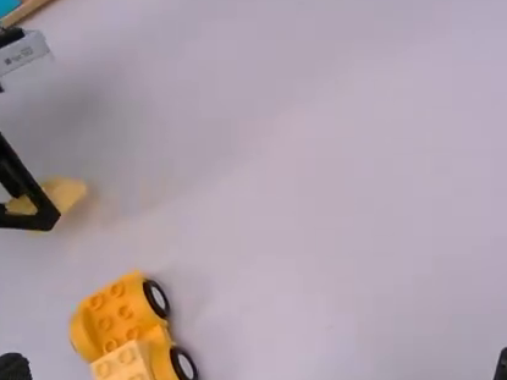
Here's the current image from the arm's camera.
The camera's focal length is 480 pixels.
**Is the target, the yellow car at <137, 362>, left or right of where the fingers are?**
Left.

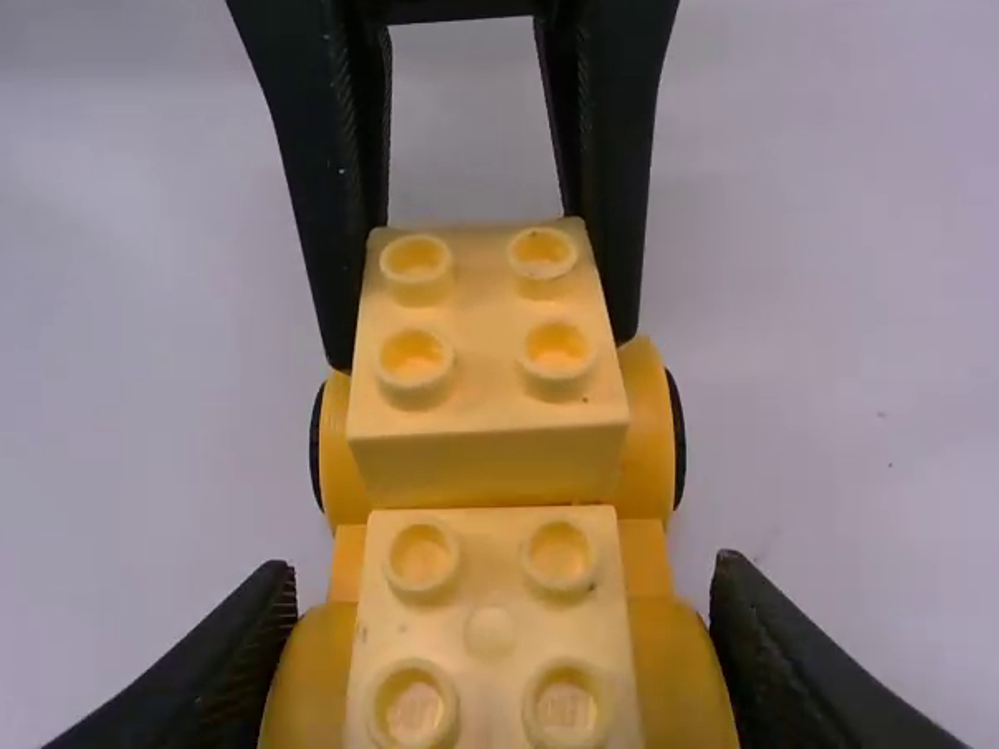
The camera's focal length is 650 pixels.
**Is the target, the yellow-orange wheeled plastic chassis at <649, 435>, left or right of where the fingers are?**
Right.

